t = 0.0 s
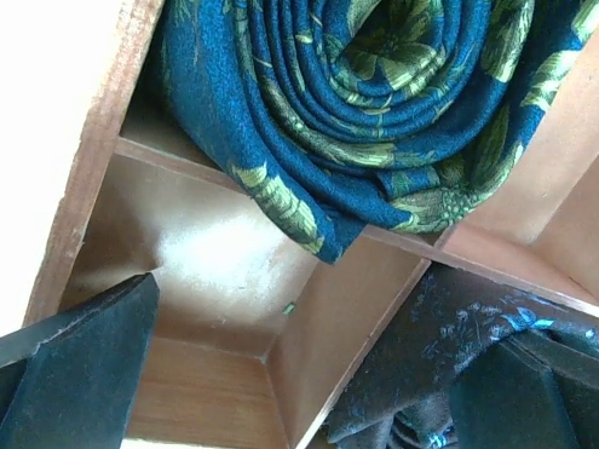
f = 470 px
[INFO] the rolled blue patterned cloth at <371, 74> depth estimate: 10 cm
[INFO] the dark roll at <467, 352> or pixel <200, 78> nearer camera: pixel <200, 78>
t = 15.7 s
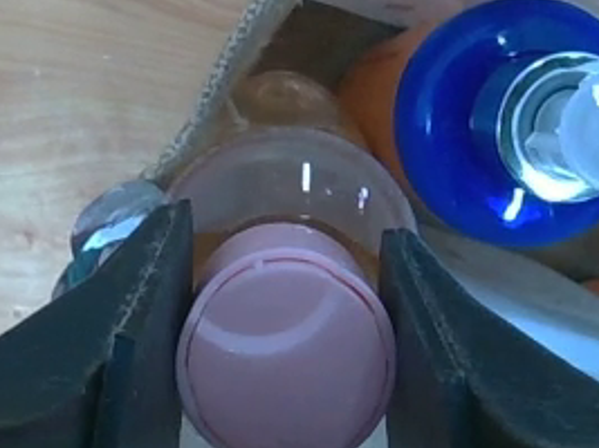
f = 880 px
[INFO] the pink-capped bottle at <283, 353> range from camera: 12 cm
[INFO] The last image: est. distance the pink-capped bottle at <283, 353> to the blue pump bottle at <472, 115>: 8 cm
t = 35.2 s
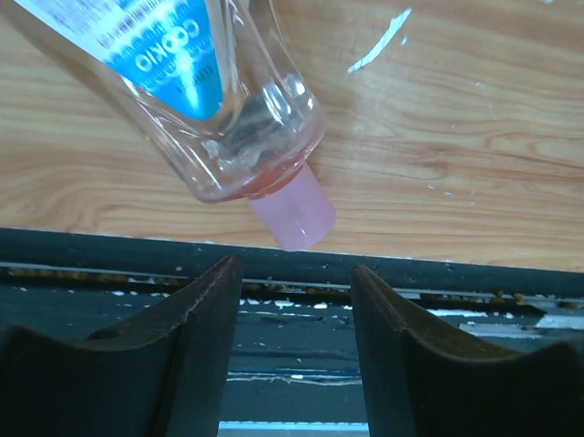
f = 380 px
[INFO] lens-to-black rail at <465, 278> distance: 24 cm
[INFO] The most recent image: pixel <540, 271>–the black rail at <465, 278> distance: 5 cm
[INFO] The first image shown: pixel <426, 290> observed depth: 13 cm
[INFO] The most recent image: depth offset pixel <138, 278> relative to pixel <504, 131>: 4 cm
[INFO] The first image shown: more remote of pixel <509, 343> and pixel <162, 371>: pixel <162, 371>
